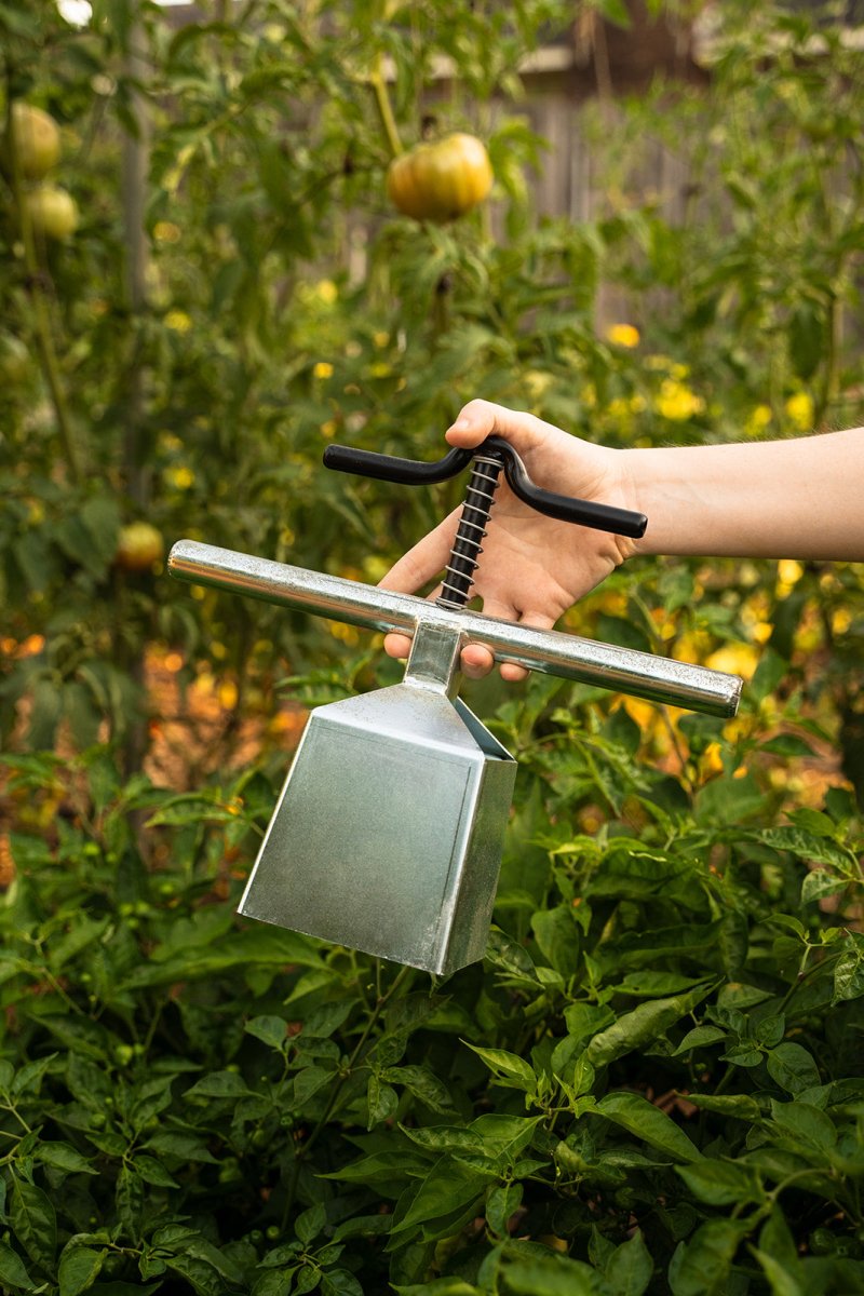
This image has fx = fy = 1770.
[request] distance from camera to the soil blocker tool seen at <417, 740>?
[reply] 79.6 cm
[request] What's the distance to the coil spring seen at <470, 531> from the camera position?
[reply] 85.1 cm
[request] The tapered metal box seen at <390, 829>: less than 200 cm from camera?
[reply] Yes
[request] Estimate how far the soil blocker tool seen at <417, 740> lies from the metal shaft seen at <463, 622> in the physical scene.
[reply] 7.0 cm
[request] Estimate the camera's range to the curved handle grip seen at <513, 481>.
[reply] 86.9 cm
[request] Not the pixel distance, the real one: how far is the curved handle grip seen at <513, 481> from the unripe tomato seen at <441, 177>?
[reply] 64.5 cm
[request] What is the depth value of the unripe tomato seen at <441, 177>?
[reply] 143.8 cm
